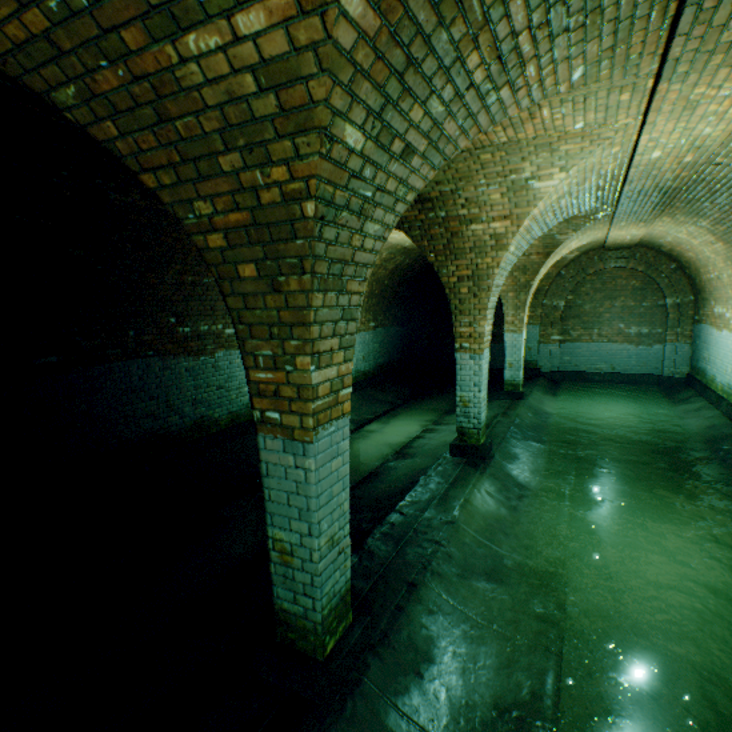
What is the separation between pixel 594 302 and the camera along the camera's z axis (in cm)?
1515

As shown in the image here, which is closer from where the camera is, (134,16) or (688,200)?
(134,16)

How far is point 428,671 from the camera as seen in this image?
3256 millimetres

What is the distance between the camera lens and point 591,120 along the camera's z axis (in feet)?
14.0

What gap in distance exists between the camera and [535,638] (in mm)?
3753

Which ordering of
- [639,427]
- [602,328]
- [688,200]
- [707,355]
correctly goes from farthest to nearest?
[602,328]
[707,355]
[639,427]
[688,200]

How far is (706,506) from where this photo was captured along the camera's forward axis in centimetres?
615

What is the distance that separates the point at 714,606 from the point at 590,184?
5.35 meters

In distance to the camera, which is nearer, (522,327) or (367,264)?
(367,264)

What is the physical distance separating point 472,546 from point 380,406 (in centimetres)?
804

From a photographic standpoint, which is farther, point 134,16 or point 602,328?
point 602,328

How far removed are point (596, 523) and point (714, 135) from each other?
15.9ft

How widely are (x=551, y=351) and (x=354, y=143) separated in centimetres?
1523

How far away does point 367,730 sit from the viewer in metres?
2.71

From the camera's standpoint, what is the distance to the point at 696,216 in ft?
27.3

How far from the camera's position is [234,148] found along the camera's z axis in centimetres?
212

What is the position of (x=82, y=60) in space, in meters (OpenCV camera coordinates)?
(-1.33, -1.42, 2.04)

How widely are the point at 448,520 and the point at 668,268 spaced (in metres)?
13.1

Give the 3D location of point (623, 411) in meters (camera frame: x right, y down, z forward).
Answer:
(7.29, 1.30, 12.06)

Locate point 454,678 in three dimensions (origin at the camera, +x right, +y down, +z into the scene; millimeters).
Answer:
(690, 2455, 3271)

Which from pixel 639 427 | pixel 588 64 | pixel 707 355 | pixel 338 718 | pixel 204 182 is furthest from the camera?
pixel 707 355

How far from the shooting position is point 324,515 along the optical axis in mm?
2813

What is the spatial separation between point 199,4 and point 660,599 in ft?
19.7
